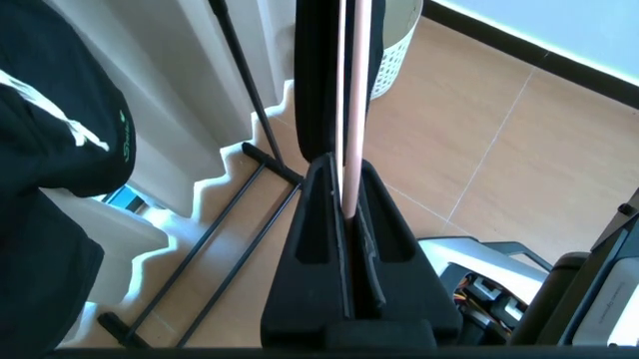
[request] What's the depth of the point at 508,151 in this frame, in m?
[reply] Maybe 1.207 meters.
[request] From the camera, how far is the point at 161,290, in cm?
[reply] About 110.6 centimeters from the camera.
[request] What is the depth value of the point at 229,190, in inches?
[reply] Its depth is about 48.9 inches.
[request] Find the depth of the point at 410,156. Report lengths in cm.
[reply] I'd say 122.4 centimeters.
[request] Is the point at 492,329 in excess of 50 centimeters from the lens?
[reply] yes
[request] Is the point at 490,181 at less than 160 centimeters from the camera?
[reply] yes
